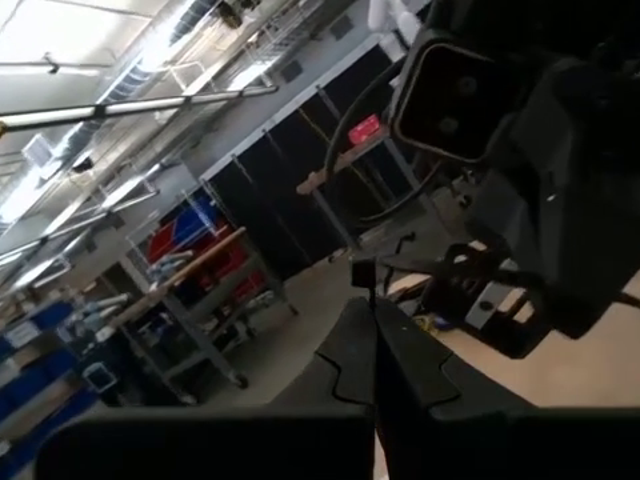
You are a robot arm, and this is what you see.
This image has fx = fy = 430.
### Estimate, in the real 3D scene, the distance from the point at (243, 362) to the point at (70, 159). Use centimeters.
280.7

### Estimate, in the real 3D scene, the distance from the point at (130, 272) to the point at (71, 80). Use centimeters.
204.6

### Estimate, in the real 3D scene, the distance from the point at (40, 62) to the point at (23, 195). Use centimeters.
163.4

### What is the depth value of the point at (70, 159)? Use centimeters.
455.7

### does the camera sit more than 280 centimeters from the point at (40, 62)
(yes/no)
Yes

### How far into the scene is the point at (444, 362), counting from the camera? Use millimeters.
71

